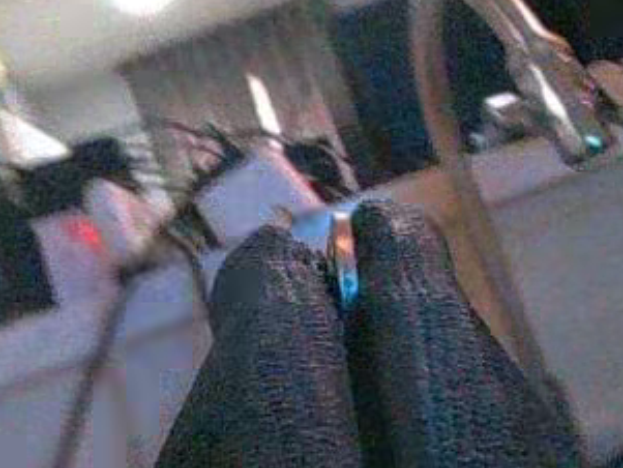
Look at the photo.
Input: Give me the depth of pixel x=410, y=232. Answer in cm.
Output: 9.0cm.
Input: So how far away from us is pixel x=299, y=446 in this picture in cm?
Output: 6.3cm.
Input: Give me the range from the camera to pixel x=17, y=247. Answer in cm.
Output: 58.6cm.
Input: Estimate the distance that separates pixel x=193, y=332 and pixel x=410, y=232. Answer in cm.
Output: 45.4cm.
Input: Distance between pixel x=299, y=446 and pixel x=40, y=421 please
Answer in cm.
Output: 49.9cm.
